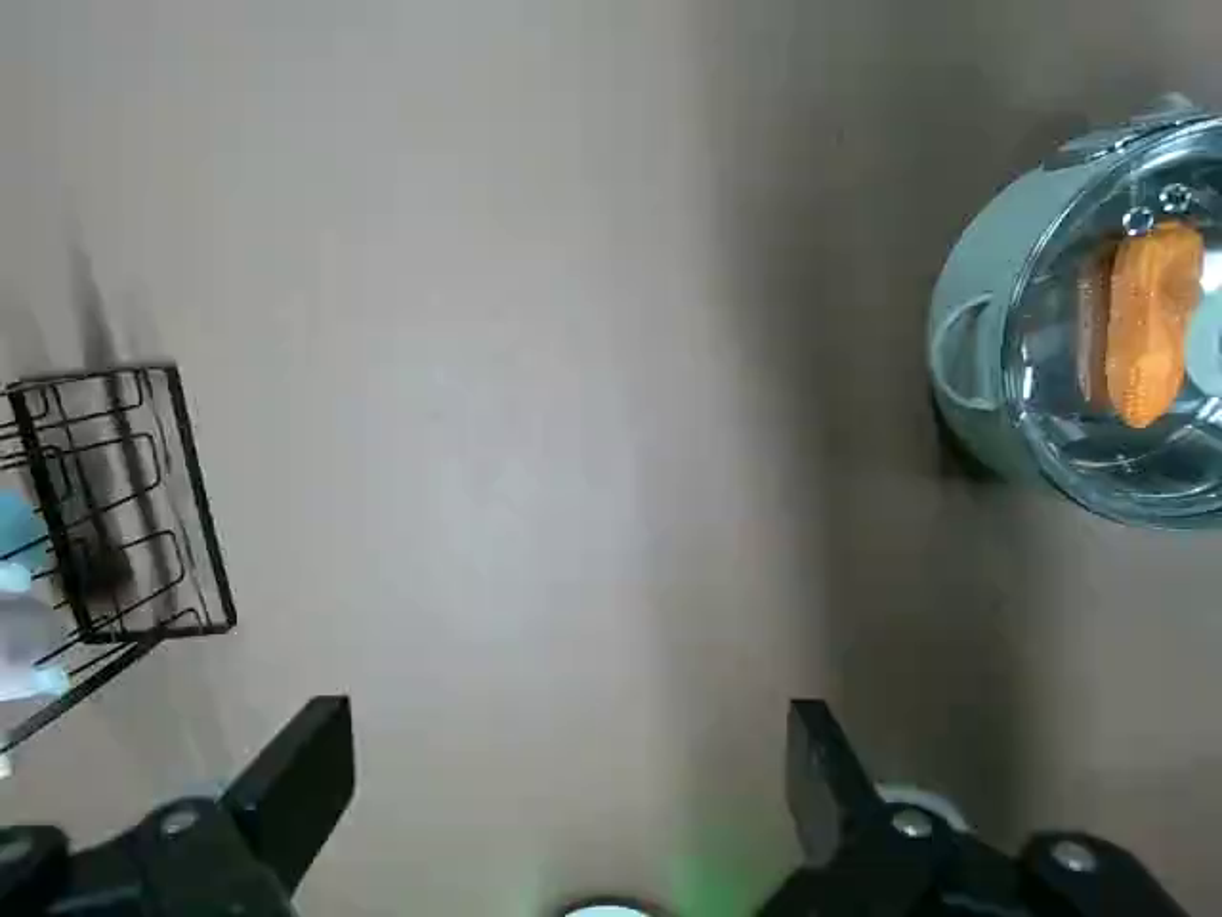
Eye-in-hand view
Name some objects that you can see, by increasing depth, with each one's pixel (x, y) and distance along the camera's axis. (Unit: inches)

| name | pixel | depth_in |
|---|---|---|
| orange sponge | [1154, 295] | 18.9 |
| black wire basket | [126, 543] | 24.4 |

